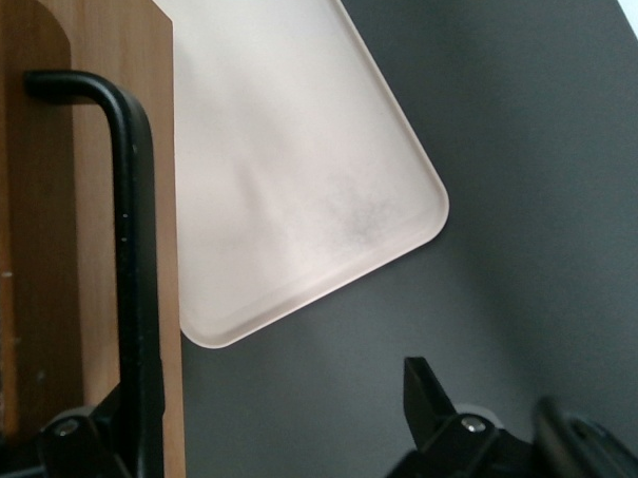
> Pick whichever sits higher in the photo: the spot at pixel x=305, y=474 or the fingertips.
the fingertips
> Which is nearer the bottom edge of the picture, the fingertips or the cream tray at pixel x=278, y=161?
the fingertips
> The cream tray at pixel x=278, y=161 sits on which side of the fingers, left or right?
left
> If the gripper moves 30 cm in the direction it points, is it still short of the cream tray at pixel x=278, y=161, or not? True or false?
false
